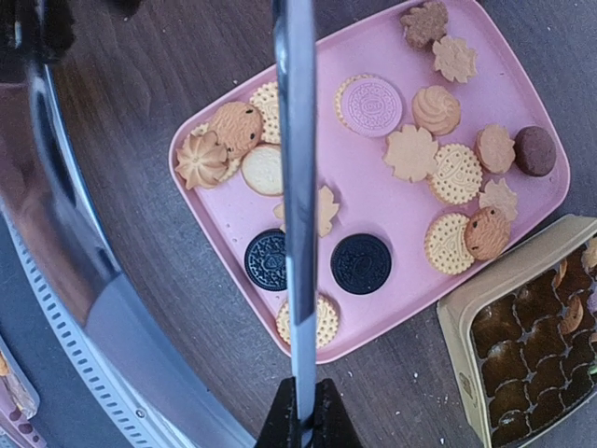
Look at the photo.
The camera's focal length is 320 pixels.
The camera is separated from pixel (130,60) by 9.2 in.
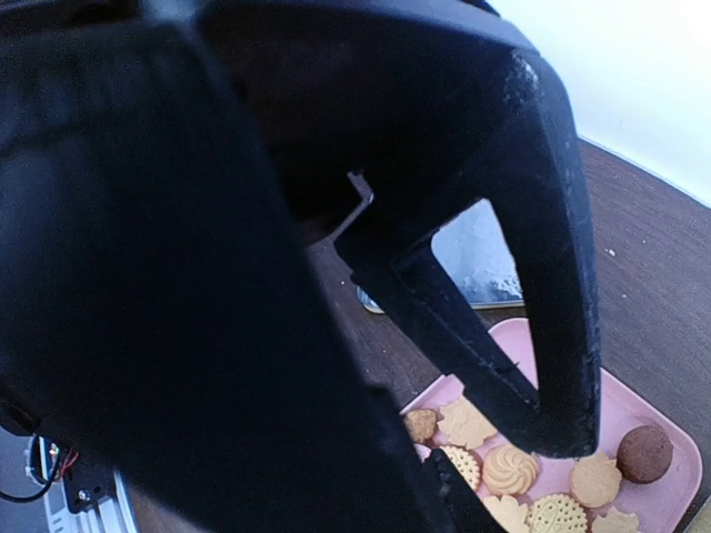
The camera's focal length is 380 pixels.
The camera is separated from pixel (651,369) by 9.6 in.
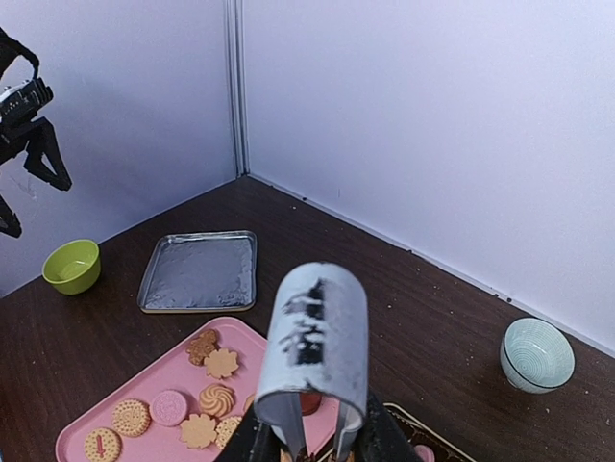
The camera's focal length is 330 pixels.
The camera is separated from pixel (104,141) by 21.6 in.
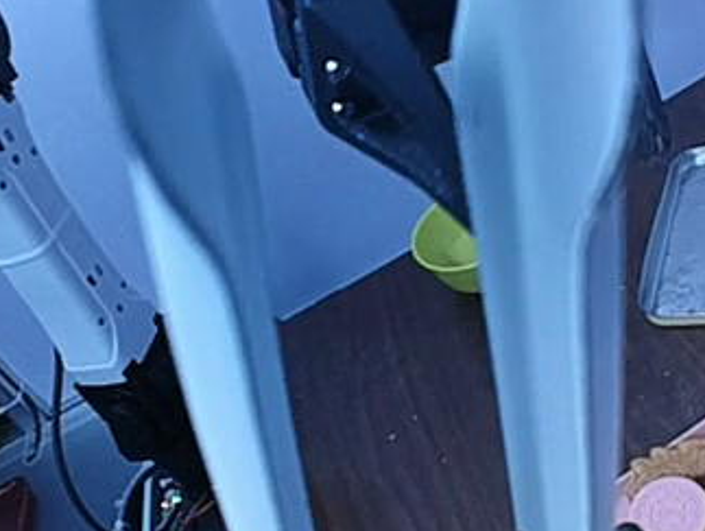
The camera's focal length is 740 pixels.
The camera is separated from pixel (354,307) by 26.4 in.
